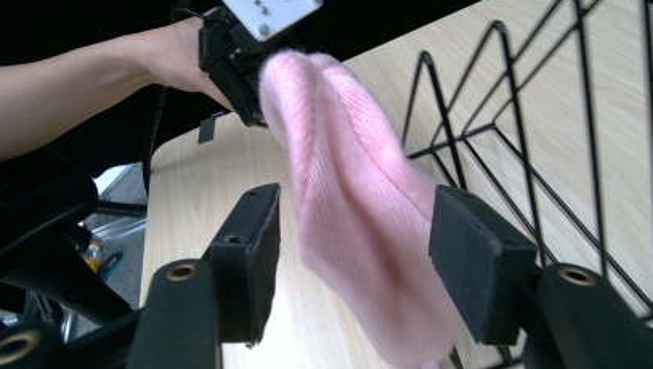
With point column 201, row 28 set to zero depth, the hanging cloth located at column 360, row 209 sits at -4.8 inches.
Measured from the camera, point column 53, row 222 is 15.1 inches away.
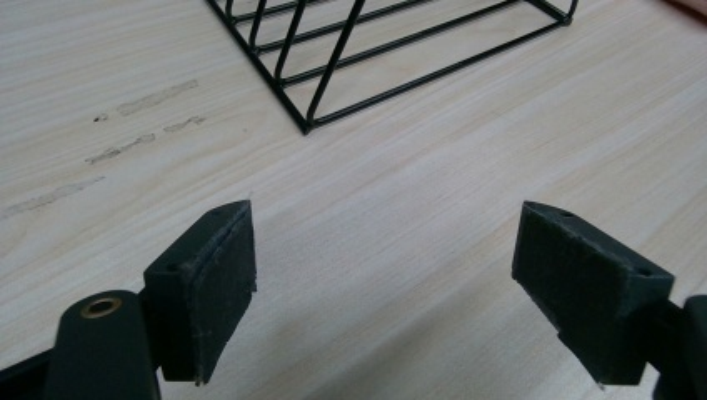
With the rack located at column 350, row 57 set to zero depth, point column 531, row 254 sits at -4.3 inches.
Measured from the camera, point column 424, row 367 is 4.8 inches away.
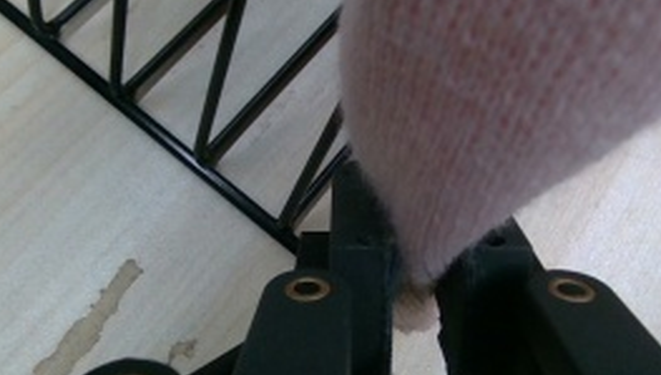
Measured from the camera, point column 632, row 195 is 6.7 inches away.
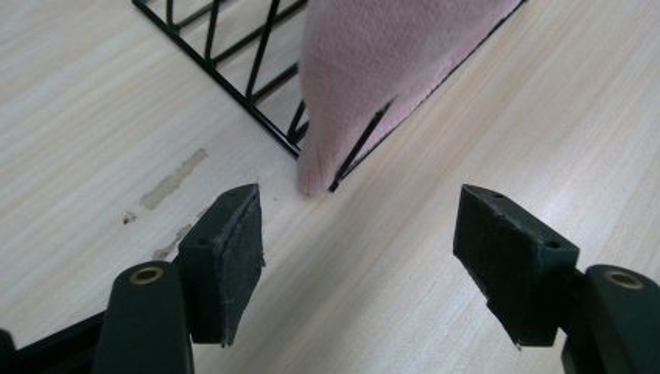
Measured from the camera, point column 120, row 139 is 6.7 inches away.
